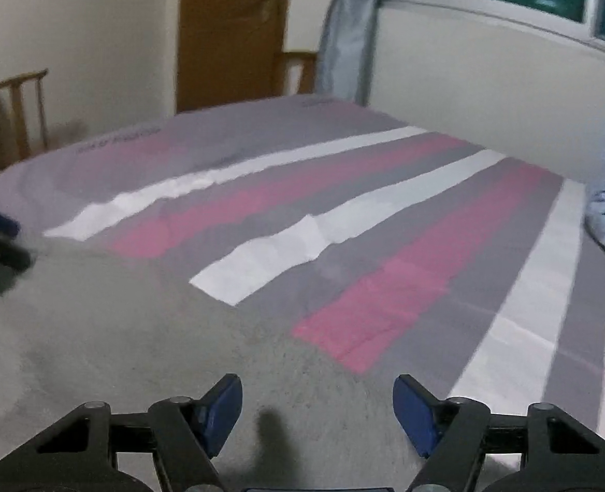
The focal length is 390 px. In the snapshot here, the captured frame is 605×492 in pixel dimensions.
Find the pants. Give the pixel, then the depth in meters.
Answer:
[110, 336], 0.224 meters

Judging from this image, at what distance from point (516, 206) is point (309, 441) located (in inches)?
18.35

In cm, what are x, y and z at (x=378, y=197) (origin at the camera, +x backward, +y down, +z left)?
(-44.7, -5.8, -9.0)

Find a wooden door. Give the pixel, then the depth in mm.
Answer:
(235, 14), 1612 mm

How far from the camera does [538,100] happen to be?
3.483 feet

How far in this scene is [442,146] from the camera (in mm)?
762

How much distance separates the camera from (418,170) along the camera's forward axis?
56.9 centimetres

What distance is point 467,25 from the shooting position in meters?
1.117

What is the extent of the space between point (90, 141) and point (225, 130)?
0.830 ft

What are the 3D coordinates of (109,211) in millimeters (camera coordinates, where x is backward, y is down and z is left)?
(-386, -43, 213)

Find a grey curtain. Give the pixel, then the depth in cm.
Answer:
(348, 14), 123.7 cm

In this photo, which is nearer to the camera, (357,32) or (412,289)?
(412,289)

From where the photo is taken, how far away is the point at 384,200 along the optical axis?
44.0 centimetres

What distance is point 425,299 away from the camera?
0.274 metres

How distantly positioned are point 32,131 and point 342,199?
1.743 metres

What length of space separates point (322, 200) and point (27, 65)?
1.859 meters

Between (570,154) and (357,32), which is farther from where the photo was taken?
(357,32)

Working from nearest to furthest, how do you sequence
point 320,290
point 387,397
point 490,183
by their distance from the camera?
point 387,397 → point 320,290 → point 490,183

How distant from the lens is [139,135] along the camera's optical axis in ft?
2.090

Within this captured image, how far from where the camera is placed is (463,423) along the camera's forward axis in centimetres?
7.5
